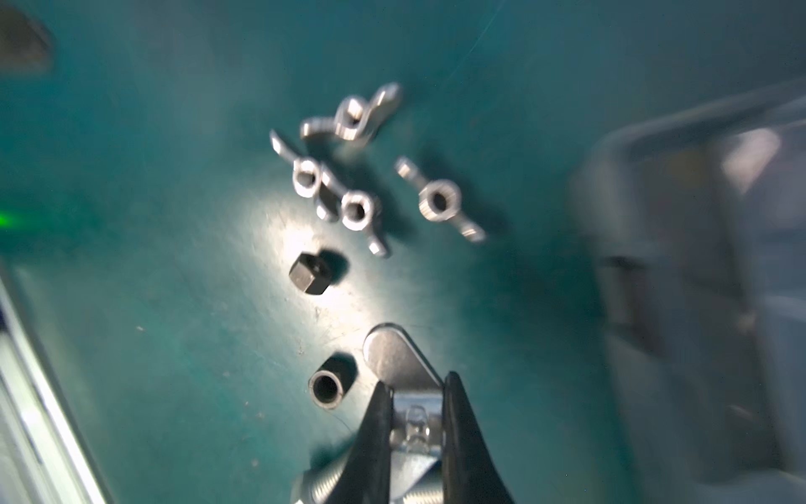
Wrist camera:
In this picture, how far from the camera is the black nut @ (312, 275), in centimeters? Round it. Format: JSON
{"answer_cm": 15}
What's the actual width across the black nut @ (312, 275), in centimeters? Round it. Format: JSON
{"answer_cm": 2}
